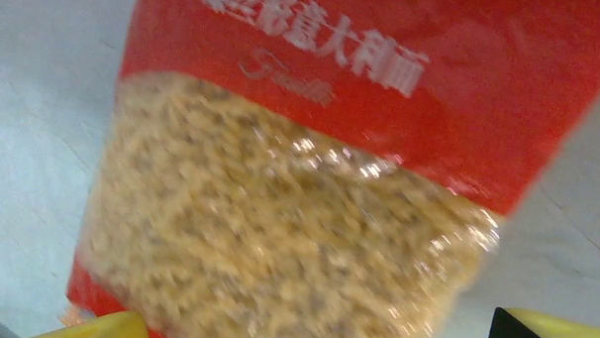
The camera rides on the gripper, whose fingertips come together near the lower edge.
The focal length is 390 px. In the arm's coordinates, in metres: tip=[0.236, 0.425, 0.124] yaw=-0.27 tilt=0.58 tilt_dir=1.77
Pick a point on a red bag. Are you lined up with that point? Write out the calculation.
Red bag: at (437, 67)
Going straight down, the gripper lands at: (356, 289)
Gap right in the image ≈ 0.029 m
Gap up in the image ≈ 0.070 m
Image right, in the arm's axes = (cos(yaw), sin(yaw)) = (cos(-0.27), sin(-0.27)) = (0.964, -0.267)
Image up, in the arm's axes = (-sin(yaw), cos(yaw)) = (0.267, 0.964)
Move = gap right × image right + gap up × image up = 0.029 × (0.964, -0.267) + 0.070 × (0.267, 0.964) = (0.047, 0.060) m
New position = tip + move = (0.236, 0.425) + (0.047, 0.060) = (0.283, 0.485) m
Length of the move = √(0.047² + 0.060²) = 0.076 m
Lined up (within 0.02 m)? 0.076 ≥ 0.02, so no
